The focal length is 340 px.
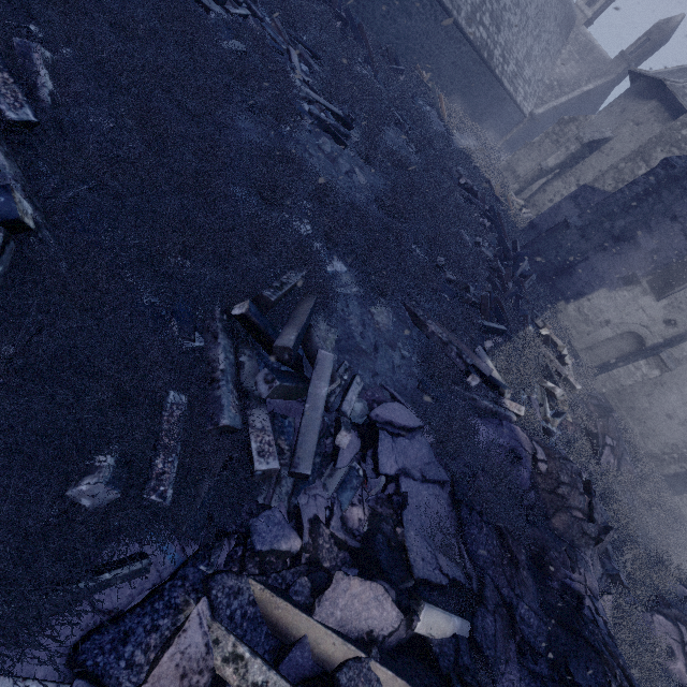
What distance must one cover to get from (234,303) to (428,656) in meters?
3.51

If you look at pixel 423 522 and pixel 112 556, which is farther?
pixel 423 522

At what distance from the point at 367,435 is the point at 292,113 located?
601 centimetres

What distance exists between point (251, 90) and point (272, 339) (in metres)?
4.73

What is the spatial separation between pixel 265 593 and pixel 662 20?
4149 centimetres

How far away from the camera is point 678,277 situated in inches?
448

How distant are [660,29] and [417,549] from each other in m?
40.1

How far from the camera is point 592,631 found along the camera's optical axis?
404cm

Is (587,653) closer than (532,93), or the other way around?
(587,653)

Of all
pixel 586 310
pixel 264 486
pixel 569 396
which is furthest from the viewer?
pixel 586 310

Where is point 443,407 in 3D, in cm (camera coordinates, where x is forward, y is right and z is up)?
(507, 148, -94)

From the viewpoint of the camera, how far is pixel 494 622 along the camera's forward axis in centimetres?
334

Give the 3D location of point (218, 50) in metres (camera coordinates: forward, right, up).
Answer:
(5.44, -1.98, 4.63)

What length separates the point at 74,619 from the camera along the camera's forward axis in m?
1.89

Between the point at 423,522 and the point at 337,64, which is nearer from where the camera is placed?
the point at 423,522

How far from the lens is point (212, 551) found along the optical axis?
2420mm

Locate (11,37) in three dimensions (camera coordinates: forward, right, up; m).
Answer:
(2.98, -2.89, 2.66)

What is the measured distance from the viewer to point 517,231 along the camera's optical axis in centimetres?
1474

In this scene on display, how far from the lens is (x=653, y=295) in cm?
1185

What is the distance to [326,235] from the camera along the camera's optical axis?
527cm

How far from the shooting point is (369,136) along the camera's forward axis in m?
7.95

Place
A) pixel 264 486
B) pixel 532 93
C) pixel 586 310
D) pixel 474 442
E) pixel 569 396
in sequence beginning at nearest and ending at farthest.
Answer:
pixel 264 486
pixel 474 442
pixel 569 396
pixel 586 310
pixel 532 93

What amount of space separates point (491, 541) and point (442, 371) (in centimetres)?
232
